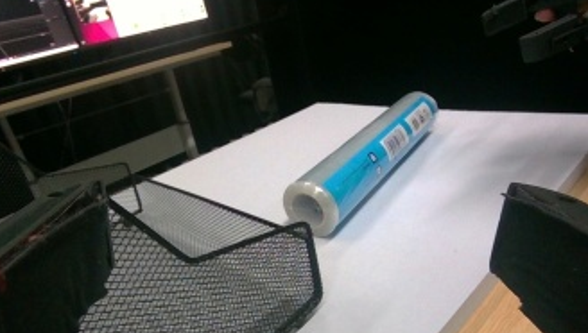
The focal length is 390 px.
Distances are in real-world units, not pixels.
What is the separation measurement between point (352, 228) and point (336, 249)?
34 millimetres

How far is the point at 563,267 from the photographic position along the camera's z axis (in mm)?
76

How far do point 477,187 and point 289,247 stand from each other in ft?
0.760

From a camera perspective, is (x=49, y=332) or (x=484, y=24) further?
(x=484, y=24)

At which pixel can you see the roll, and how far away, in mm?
(366, 158), 391 mm

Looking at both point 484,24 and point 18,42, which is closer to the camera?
point 484,24

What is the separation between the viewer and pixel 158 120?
1.849m

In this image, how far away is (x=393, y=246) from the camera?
0.328m

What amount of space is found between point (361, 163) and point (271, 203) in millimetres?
115

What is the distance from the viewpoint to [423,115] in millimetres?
500

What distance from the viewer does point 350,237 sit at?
0.350 meters

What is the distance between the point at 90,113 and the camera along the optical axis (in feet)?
5.483

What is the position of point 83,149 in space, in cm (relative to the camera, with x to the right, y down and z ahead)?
(-95.5, -7.8, 168.8)

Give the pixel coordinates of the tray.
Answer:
(181, 307)

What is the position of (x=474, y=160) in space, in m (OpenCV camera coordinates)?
(0.200, -0.007, 0.449)

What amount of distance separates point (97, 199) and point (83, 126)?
1841 mm

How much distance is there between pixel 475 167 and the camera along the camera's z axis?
0.433 metres

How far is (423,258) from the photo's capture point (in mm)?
307

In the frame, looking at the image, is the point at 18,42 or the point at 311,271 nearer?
the point at 311,271
